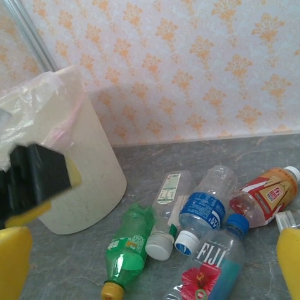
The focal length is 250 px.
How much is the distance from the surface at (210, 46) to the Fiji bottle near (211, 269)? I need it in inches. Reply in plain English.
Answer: The distance of the surface at (210, 46) from the Fiji bottle near (211, 269) is about 18.2 inches.
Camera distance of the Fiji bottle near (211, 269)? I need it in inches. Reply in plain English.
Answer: The distance from the camera to the Fiji bottle near (211, 269) comes out to 11.3 inches.
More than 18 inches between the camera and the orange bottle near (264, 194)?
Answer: no
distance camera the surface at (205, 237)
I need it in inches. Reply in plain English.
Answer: From where the picture was taken, the surface at (205, 237) is about 12.9 inches away.
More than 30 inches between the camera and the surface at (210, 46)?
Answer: no
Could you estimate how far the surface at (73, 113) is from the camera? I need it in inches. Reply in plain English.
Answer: The distance from the camera to the surface at (73, 113) comes out to 17.5 inches.
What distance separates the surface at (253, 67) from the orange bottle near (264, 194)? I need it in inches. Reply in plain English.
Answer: Going straight from the surface at (253, 67) to the orange bottle near (264, 194) covers 12.5 inches.
